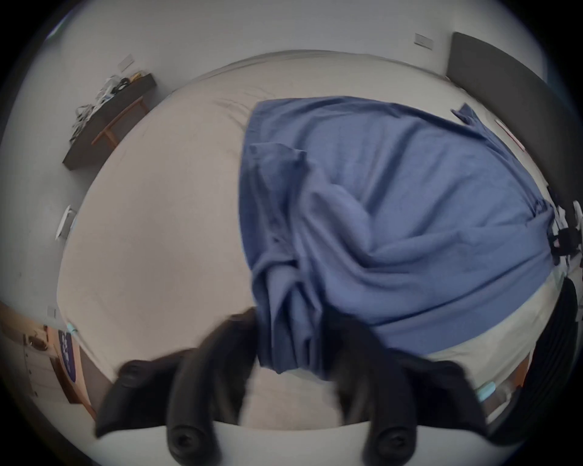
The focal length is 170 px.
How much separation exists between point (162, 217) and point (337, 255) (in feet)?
0.66

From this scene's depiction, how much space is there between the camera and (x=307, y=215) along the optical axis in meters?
0.18

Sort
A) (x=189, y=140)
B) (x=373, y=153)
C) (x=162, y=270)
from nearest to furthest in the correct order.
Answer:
(x=162, y=270), (x=373, y=153), (x=189, y=140)

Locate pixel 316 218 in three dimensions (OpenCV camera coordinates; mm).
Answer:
(26, -16, 180)

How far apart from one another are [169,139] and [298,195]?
0.31m

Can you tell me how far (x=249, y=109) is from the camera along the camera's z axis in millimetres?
260

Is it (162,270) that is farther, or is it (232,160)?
(232,160)

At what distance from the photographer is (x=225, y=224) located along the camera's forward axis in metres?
0.16

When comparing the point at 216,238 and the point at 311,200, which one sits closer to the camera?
the point at 216,238

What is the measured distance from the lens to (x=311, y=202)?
18.7 centimetres

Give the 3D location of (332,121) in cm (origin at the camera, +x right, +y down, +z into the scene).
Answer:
(6.9, -19.1, 24.8)

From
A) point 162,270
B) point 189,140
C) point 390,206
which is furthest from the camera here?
point 189,140

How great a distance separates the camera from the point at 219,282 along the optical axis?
0.14 m

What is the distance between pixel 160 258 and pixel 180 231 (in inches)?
1.51

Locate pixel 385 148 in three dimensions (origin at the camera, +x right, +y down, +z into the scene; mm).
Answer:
(131, -119, 199)

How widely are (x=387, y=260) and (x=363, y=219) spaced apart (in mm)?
48

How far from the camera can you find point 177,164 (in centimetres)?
21.0

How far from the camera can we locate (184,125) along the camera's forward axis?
0.926 feet

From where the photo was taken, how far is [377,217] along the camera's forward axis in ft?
0.57

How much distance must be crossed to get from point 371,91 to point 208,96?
451 millimetres

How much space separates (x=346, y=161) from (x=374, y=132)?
0.08 m

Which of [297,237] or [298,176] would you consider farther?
[298,176]

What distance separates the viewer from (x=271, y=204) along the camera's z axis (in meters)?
0.20
